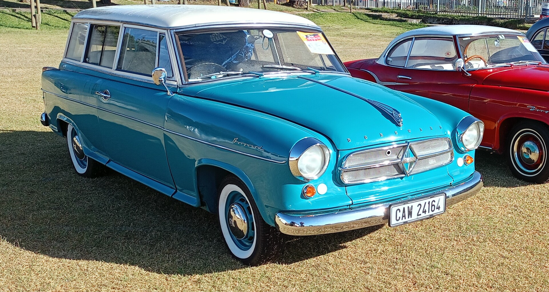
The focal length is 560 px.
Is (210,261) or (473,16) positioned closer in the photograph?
(210,261)

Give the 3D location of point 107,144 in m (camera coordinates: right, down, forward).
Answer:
(-1.51, -0.01, 5.06)

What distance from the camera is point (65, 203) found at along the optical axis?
509 cm

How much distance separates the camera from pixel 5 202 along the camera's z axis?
5137 millimetres

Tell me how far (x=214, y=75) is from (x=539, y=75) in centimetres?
345

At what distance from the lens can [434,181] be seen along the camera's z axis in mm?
3785

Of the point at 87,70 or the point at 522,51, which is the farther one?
the point at 522,51

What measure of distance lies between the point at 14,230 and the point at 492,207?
4012 millimetres

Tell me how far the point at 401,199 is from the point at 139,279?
5.83 feet

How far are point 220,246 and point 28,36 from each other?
767 inches

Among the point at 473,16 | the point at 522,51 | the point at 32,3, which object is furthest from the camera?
the point at 473,16

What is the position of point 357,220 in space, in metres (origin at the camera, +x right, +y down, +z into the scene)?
(0.50, 0.45, 3.40)

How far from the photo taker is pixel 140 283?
3.60 metres

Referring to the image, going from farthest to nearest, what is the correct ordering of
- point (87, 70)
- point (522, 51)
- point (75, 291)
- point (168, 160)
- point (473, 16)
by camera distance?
point (473, 16), point (522, 51), point (87, 70), point (168, 160), point (75, 291)

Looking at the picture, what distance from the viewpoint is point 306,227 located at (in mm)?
3320

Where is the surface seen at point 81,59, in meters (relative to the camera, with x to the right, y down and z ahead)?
(-1.93, -0.87, 5.62)

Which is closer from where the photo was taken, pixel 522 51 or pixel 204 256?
pixel 204 256

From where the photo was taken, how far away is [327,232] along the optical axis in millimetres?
3383

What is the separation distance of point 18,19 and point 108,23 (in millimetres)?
21271

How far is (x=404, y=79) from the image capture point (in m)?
6.71

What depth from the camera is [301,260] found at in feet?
12.8

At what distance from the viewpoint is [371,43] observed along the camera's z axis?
74.6 ft

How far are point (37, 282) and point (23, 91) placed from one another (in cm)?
817
